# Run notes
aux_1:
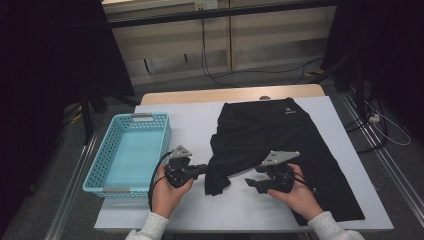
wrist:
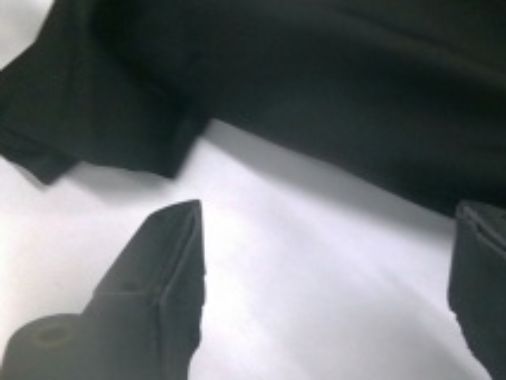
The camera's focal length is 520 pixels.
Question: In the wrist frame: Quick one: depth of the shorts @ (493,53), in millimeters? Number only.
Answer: 143

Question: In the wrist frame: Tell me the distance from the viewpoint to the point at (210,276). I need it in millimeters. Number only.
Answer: 140

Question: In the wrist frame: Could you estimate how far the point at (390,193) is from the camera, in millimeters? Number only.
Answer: 144

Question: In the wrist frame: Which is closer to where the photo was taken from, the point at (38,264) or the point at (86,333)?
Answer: point at (86,333)

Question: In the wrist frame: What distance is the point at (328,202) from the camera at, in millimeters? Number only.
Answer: 146

